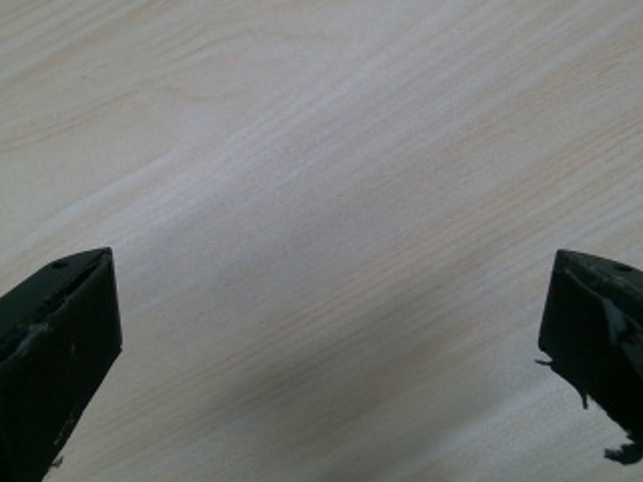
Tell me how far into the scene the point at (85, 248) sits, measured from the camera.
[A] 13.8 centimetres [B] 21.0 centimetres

A

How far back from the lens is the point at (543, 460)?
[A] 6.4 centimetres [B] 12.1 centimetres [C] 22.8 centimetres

B

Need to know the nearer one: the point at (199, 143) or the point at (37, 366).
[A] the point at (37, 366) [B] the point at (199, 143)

A

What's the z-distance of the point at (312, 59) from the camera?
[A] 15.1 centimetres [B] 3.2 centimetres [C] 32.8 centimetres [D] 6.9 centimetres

A

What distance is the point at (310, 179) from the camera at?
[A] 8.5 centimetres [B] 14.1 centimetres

B

